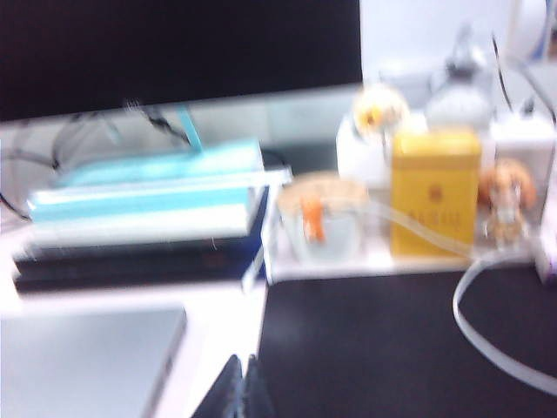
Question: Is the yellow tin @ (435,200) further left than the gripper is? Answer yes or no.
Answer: No.

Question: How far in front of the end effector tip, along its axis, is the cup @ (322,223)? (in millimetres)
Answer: 277

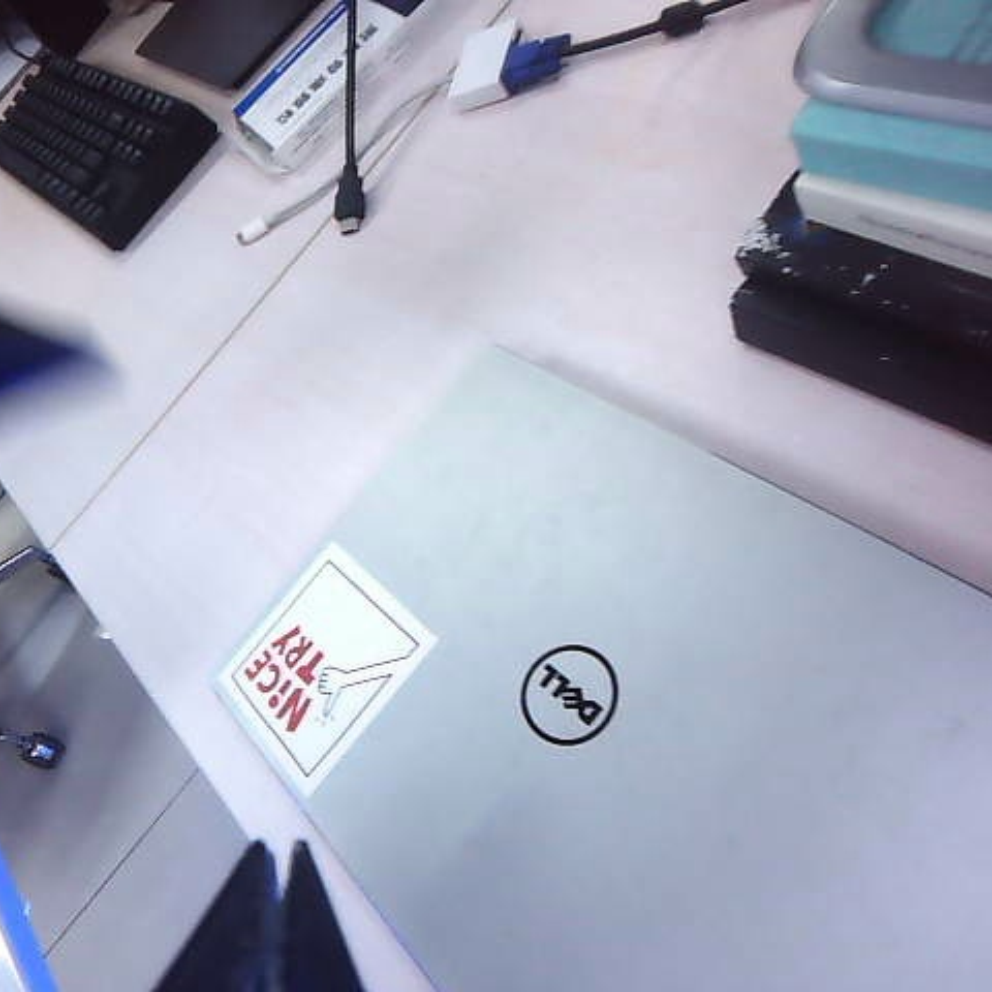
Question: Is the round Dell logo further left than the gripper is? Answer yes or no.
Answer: No.

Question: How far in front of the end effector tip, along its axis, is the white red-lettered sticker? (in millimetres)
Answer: 281

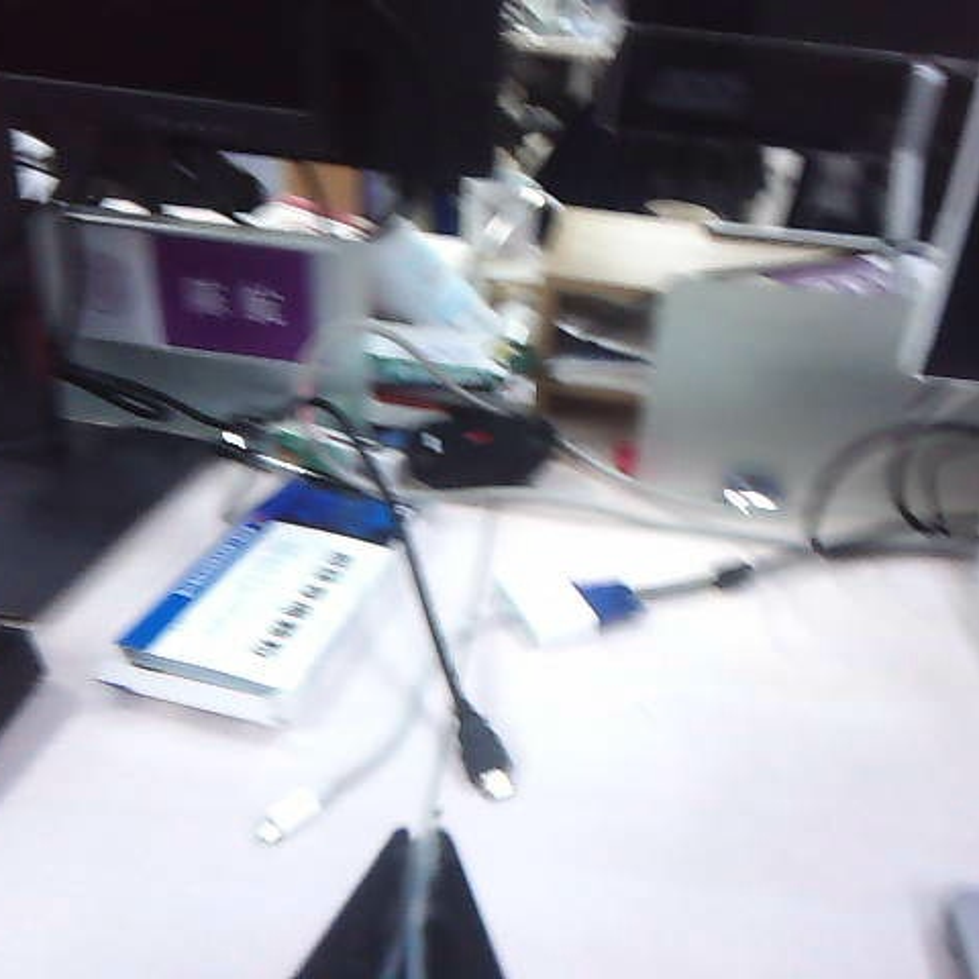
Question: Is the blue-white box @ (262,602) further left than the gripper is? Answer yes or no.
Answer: Yes.

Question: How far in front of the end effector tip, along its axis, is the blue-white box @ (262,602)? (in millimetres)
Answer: 340

